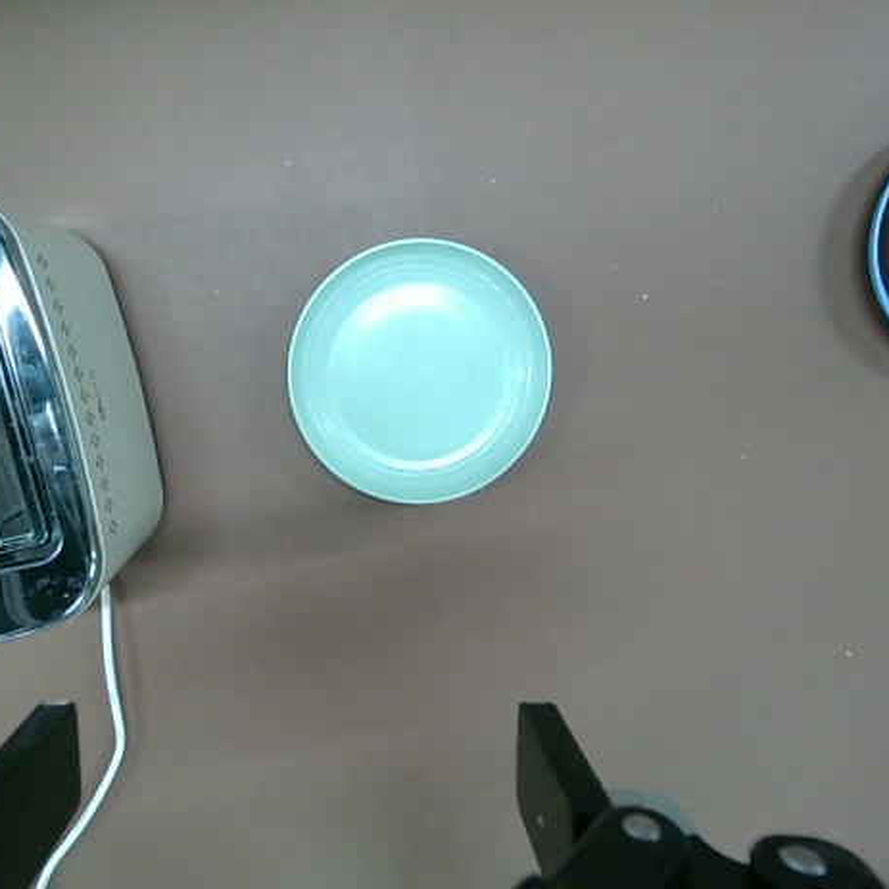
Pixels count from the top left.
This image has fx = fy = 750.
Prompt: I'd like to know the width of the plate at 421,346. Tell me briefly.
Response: I'd estimate 20.0 centimeters.

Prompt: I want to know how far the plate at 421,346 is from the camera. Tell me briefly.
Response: Around 57.2 centimeters.

